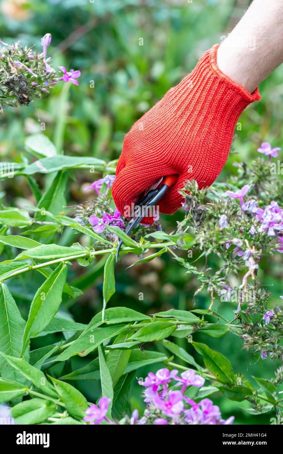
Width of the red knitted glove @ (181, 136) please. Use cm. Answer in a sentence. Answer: The estimated width of the red knitted glove @ (181, 136) is 9.1cm.
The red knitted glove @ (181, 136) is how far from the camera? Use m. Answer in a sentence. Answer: Looking through the camera, the red knitted glove @ (181, 136) is about 0.622m away.
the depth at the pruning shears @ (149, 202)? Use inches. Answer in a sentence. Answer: The pruning shears @ (149, 202) has a depth from the camera of 24.4in.
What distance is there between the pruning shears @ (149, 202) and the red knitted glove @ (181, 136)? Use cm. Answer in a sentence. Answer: The red knitted glove @ (181, 136) lies at a distance from the pruning shears @ (149, 202) of about 7.2cm.
